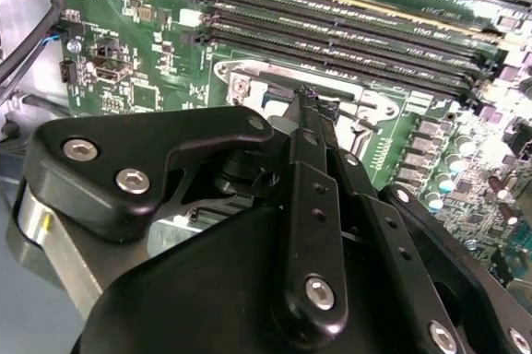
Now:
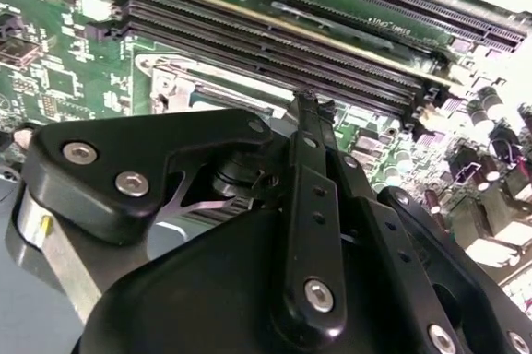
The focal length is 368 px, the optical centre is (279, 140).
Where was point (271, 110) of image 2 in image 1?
[336, 104]
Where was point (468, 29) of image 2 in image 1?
[515, 2]
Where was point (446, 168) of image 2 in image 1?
[507, 151]
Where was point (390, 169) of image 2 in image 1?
[451, 156]
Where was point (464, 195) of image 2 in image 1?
[528, 180]
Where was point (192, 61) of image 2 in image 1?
[264, 64]
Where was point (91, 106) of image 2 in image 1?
hidden
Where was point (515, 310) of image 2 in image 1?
on the gripper
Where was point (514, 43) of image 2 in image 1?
out of view
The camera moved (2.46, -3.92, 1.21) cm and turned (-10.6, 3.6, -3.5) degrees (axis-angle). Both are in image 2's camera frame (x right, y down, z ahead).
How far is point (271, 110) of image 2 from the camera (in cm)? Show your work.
Same point in image 1: (336, 104)
Lens distortion: small
Without the rotation = (336, 104) rotated by (10.6, -3.6, 3.5) degrees = (318, 37)
Parallax in y = 37 - 110 = -73 px
Pixels from centre = 37 - 140 = -103 px
Depth = (focal length × move down - pixels from centre × move ahead) / parallax = (368 × (-3.92) - (-103) × 1.21) / (-73) = (-1442.56 - (-124.63)) / (-73) = -1317.93 / (-73) = 18.1 cm
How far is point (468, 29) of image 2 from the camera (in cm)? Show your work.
Same point in image 1: (515, 2)
Lens distortion: small
Without the rotation = (515, 2) rotated by (10.6, -3.6, 3.5) degrees = (513, -59)
Parallax in y = -59 - 29 = -88 px
Pixels from centre = -59 - 140 = -199 px
Depth = (focal length × move down - pixels from centre × move ahead) / parallax = (368 × (-3.92) - (-199) × 1.21) / (-88) = (-1442.56 - (-240.79)) / (-88) = -1201.77 / (-88) = 13.7 cm
